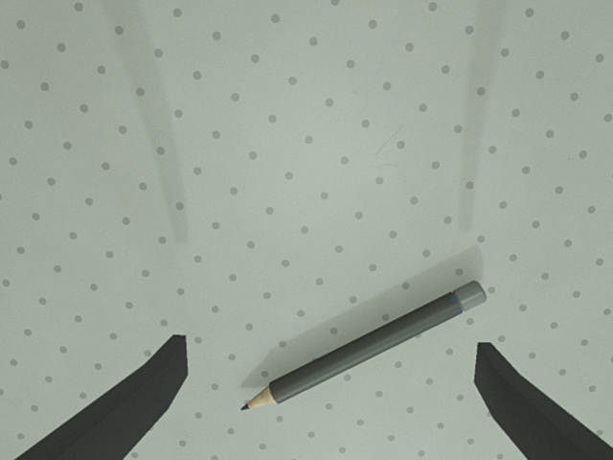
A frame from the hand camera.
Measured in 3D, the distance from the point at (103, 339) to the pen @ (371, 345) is 4.1 inches.
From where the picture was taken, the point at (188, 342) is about 7.3 inches away.
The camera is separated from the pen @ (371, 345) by 6.9 inches.
